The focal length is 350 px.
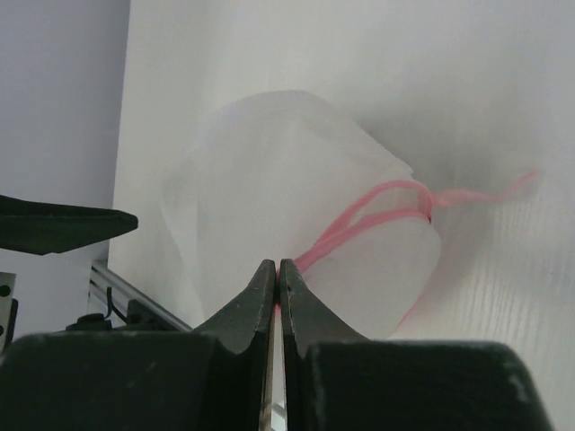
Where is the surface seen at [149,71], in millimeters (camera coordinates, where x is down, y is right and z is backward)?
(-246, -230, -583)

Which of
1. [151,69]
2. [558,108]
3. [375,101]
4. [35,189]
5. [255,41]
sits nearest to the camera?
[558,108]

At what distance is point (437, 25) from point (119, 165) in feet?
1.943

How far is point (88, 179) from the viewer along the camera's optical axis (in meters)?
0.708

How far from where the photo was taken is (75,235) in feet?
0.537

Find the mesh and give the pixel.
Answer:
(296, 180)

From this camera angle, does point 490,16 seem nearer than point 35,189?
Yes

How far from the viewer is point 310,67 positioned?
0.349m

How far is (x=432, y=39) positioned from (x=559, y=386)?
252 mm

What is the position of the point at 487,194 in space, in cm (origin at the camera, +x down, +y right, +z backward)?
(-1.7, 13.8, -24.1)

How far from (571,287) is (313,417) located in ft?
0.806

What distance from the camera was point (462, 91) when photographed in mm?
253

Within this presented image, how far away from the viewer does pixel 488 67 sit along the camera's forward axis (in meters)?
0.241

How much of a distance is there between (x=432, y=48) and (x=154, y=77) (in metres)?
0.461

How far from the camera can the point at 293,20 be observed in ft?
1.200

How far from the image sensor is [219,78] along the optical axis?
0.451 m

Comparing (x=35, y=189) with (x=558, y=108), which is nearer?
(x=558, y=108)

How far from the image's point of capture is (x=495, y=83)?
238mm
